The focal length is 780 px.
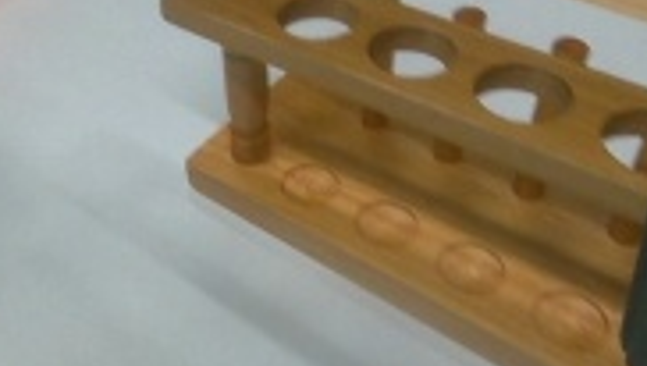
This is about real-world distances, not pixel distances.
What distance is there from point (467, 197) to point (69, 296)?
0.137 meters

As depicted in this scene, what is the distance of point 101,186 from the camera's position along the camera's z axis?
289 mm

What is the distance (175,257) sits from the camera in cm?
26.7

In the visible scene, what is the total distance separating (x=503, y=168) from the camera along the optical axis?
0.275 m

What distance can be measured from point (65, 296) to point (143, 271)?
0.028m

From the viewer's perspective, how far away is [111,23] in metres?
0.364

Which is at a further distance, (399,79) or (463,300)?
(463,300)

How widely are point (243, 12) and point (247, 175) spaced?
7.1 centimetres

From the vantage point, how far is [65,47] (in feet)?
1.151

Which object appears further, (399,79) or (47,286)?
(47,286)

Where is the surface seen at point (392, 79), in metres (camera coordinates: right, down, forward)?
(0.016, -0.026, 0.199)

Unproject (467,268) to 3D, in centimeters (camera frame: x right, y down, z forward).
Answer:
(4.2, 2.6, 24.7)

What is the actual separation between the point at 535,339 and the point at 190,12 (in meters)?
0.135

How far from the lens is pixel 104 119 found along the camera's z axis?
1.038 feet

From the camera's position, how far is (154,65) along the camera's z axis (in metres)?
0.340

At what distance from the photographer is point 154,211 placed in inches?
11.07

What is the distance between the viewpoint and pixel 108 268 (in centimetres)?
26.3

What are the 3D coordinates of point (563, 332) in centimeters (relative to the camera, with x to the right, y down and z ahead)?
(6.6, 4.2, 23.2)

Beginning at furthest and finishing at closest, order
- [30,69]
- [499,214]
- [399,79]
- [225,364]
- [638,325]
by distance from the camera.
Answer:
[30,69]
[499,214]
[225,364]
[399,79]
[638,325]

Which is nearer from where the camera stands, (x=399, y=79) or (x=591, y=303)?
(x=399, y=79)

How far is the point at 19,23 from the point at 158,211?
0.153 m

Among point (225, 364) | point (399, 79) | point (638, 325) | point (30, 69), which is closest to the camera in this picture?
point (638, 325)

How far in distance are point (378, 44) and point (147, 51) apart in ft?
0.549
